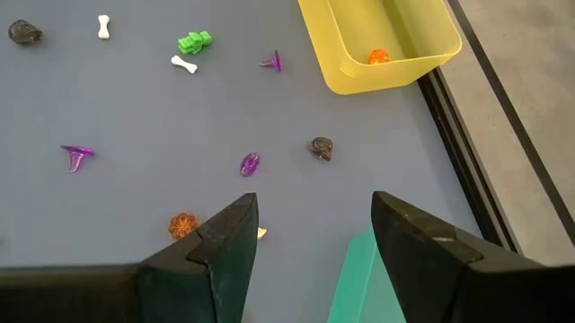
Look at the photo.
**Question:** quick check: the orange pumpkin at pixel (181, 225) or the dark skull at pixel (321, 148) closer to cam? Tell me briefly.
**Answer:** That's the orange pumpkin.

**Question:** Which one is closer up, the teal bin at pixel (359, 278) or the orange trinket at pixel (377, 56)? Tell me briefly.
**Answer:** The nearer one is the teal bin.

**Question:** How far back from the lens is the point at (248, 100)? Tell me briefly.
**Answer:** 29.5 centimeters or so.

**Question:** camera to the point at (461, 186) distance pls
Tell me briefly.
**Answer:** Roughly 31.3 centimeters from the viewpoint.

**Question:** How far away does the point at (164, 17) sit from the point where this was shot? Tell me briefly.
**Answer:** It's roughly 30.4 centimeters from the lens.

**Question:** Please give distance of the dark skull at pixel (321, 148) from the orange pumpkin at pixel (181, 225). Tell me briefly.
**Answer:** ~14.3 centimeters

